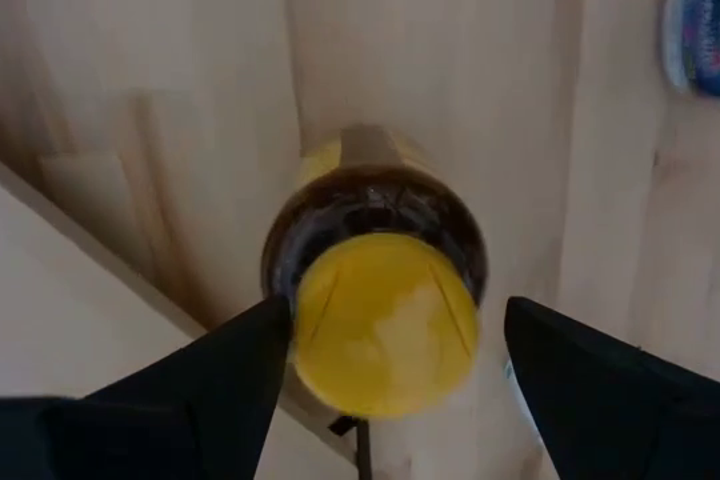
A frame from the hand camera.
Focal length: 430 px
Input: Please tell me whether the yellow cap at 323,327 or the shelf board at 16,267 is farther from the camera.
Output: shelf board
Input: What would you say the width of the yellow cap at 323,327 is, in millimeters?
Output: 42
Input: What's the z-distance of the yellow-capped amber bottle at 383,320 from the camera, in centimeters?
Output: 9.8
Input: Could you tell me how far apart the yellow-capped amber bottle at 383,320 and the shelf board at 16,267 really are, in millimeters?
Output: 183
